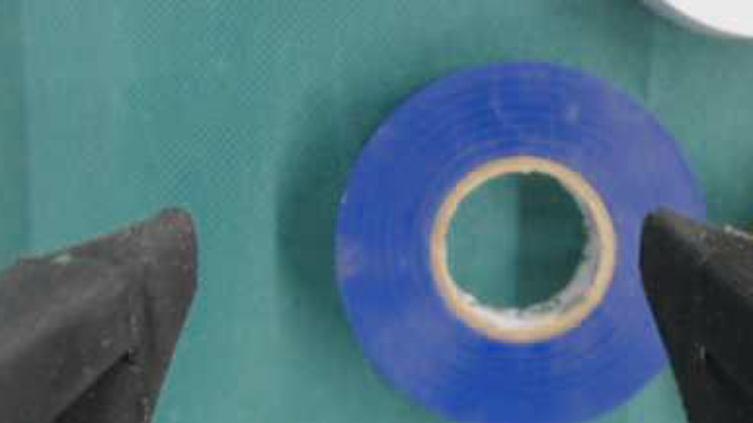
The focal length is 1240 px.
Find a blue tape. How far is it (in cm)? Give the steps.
Pixel: (517, 110)
Endpoints: (468, 422), (558, 66)
Size in pixels = sqrt((558 - 468)**2 + (422 - 66)**2) = 367 px
Actual size ~ 7.3 cm
Depth = focal length * actual size / size in pixels = 1240 * 7.3 / 367 = 24.7 cm
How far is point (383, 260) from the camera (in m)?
0.246
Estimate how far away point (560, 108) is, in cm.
24.3
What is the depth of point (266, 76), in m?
0.259
